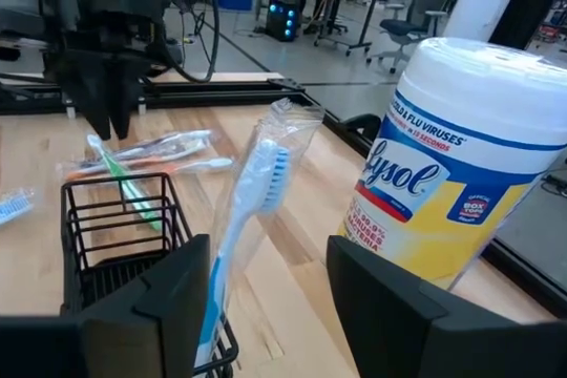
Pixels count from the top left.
### Suppose the yellow label near 456,180 is dragged straight away from the wrapped blue toothbrush near 252,194. Which way does it move in the camera's view, left or right?
right

### Which way, right or left in the image, would the wrapped blue toothbrush near 252,194 be shoved if the yellow label near 456,180 were pushed straight into it?
left

